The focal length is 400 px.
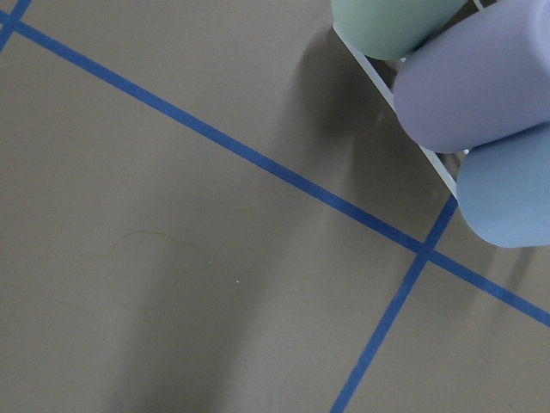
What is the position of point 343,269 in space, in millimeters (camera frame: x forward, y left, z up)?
(346, -59, -56)

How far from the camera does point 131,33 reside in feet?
1.13

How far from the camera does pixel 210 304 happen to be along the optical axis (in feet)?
1.13

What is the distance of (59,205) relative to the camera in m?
0.34

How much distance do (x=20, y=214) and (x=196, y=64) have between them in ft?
0.66

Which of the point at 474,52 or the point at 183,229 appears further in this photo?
the point at 183,229

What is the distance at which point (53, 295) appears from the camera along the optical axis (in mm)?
344

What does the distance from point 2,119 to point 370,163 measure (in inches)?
12.75

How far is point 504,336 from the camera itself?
347mm

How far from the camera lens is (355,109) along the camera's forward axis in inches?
13.66

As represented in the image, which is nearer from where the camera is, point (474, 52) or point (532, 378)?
point (474, 52)

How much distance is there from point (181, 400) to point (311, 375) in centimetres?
11.5

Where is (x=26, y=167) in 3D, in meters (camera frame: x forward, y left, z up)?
(0.344, 0.217, 0.033)

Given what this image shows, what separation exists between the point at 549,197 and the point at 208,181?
0.25 metres

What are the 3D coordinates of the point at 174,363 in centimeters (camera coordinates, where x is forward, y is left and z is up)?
(34.4, 8.8, -13.8)

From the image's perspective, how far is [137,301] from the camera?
1.130 feet

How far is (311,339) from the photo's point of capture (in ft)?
1.13

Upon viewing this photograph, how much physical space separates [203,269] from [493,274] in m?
0.25

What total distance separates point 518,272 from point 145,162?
1.117 feet

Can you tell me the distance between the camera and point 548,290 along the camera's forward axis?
34.7 cm

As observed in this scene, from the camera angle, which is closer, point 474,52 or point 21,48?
point 474,52
